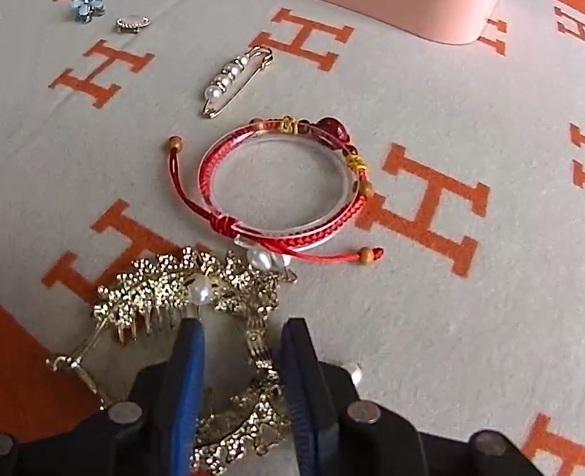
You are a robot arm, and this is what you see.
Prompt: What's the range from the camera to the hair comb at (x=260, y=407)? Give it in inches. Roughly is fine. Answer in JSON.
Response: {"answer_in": 5}

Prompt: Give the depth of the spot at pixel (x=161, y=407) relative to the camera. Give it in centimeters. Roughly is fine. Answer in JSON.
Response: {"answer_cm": 8}

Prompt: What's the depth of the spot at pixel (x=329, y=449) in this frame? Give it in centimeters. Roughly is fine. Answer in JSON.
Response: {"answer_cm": 7}

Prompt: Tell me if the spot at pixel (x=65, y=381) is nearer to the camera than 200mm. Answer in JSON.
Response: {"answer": true}

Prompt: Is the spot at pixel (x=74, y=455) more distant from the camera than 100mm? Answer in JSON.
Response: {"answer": false}

